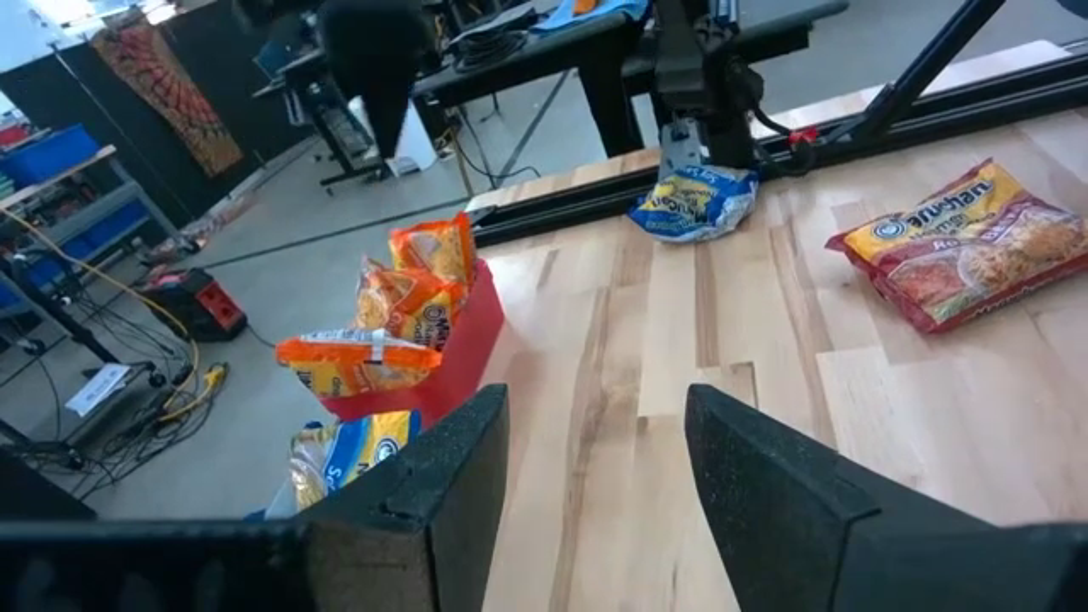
Would a person carrying the blue-and-yellow noodle packet seen at x=337, y=449 over to the blue noodle packet seen at x=697, y=204 have to move it toward the right or the left side of the photo?
Answer: Right
Going by the image alone, is the red-yellow packet seen at x=410, y=303 on the right or the left of the blue noodle packet seen at x=697, y=204?
Answer: Left
If someone dragged the blue noodle packet seen at x=697, y=204 to the blue-and-yellow noodle packet seen at x=337, y=449, would that drag bring the object closer to the camera or farther from it?
Answer: Closer
Quick check: is the blue noodle packet seen at x=697, y=204 more than 20 cm wide?
Answer: No
Answer up or down. In the frame, which way is the red-yellow packet seen at x=410, y=303 from the blue-and-yellow noodle packet seen at x=337, y=449?
Answer: Up
On screen, relative to the red-yellow packet seen at x=410, y=303, is the blue noodle packet seen at x=697, y=204 up or down?
Answer: Up
